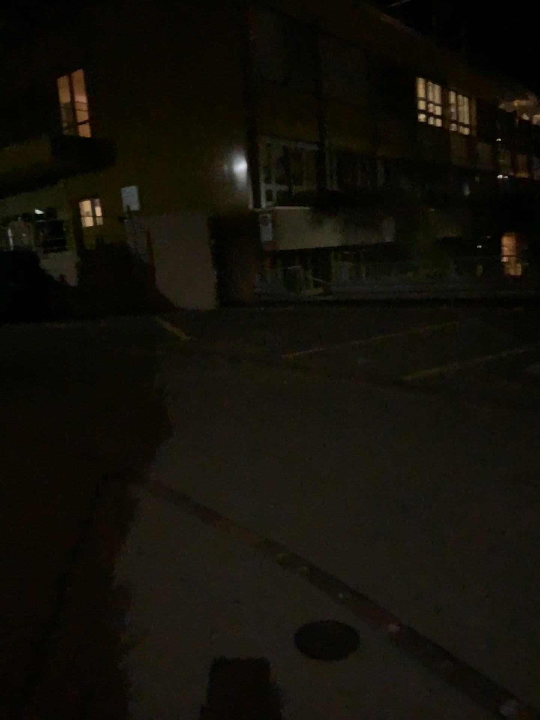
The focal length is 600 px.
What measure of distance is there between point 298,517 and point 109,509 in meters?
1.24

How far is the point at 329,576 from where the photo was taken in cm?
292

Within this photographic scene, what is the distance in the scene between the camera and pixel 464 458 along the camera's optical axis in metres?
4.42

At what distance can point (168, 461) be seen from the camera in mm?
4734

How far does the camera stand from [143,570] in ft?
10.0

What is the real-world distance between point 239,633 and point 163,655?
321mm

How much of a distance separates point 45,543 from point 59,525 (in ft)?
0.73

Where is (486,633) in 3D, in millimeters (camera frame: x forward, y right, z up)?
(2436, 884, -1139)

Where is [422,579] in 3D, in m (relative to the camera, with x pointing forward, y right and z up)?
(2.84, 0.72, -1.07)

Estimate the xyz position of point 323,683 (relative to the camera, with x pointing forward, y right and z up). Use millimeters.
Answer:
(2205, 201, -1217)

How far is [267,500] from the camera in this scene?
3.88 metres

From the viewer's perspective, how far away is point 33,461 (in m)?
4.82

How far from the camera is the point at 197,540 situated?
338 centimetres

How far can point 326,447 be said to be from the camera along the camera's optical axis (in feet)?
15.9

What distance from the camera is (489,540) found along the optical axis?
3195mm

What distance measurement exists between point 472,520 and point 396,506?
0.45 m
